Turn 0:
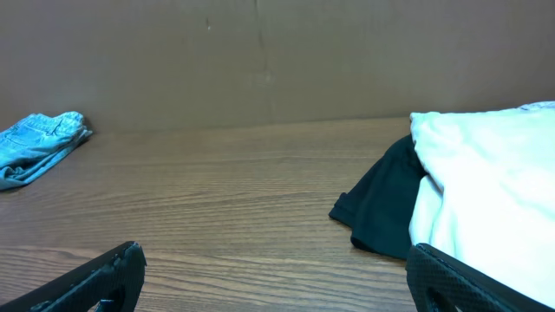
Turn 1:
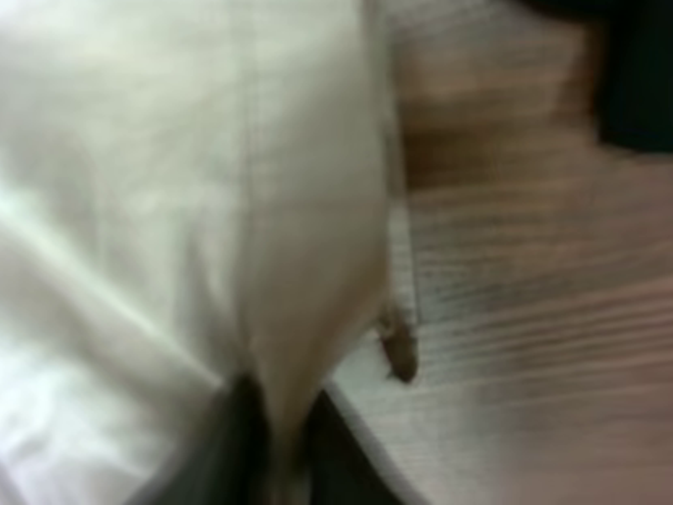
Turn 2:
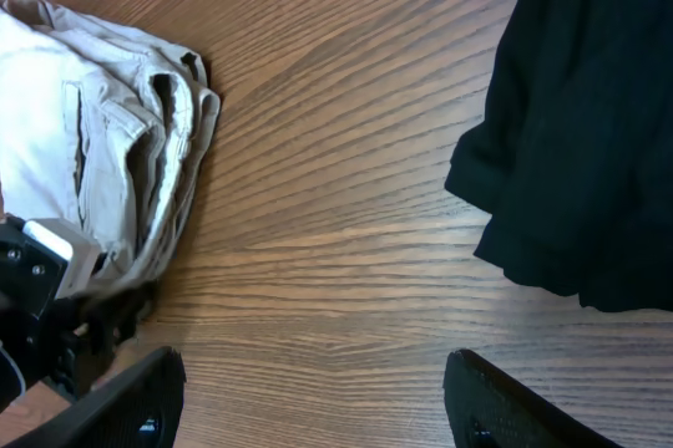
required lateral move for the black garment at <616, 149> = right
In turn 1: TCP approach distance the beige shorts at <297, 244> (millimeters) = 74
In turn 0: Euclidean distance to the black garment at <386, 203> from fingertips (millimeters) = 281
